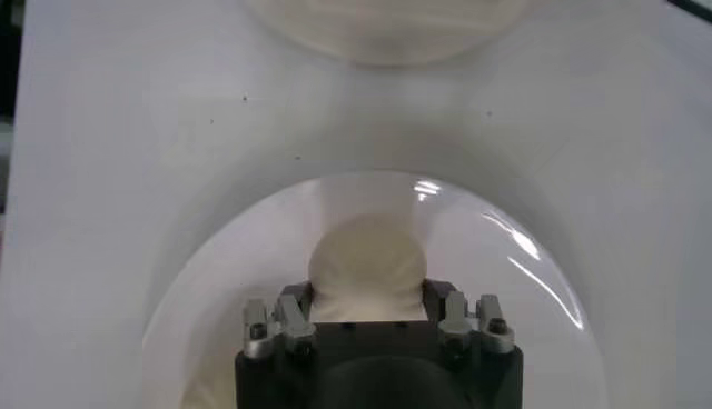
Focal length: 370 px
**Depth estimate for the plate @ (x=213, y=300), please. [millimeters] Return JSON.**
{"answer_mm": 246}

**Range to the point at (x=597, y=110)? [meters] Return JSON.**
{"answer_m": 0.299}

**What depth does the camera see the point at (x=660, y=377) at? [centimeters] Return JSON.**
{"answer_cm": 28.3}

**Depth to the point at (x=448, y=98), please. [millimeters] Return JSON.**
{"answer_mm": 290}

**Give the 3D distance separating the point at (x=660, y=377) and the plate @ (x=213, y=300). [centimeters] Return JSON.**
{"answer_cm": 34.3}

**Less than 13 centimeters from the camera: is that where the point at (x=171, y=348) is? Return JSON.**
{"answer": false}

